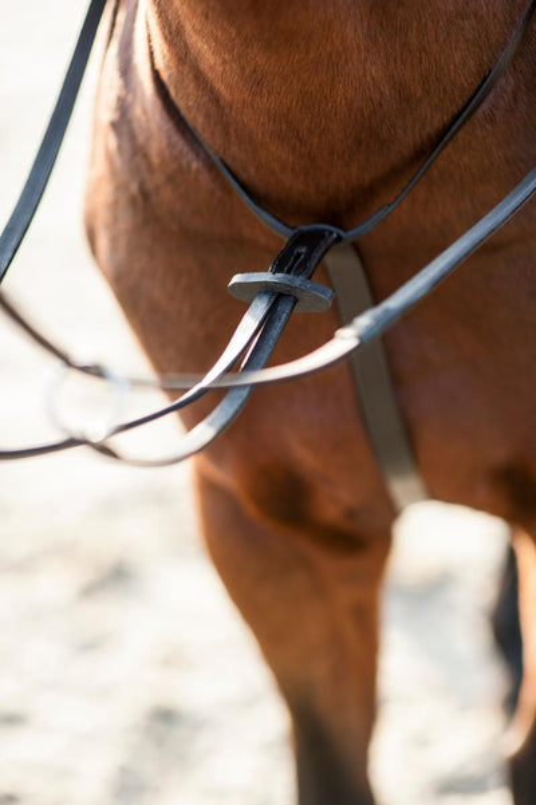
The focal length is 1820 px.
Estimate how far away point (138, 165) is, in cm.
143.4
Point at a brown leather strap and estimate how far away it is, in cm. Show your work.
Position in the image: (375, 383)
Edge pixels: (338, 247), (408, 504)
Apparent size = sqrt((408 - 338)^2 + (504 - 247)^2) = 266 px
True size: about 21.0 cm
Depth = focal length * true size / apparent size = 1820 * 21.0 / 266 = 143.7 cm
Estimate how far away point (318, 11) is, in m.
1.223
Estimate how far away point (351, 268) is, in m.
1.370
